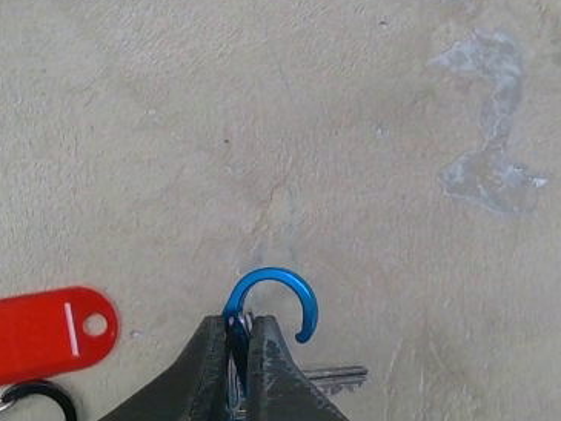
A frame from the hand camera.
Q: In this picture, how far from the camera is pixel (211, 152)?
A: 6.7 in
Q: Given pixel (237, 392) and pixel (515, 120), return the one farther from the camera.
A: pixel (515, 120)
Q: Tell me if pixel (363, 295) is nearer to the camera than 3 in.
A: no
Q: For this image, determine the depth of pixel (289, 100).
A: 6.9 in
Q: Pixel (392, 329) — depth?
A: 7.1 in
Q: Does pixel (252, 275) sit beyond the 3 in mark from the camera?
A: yes
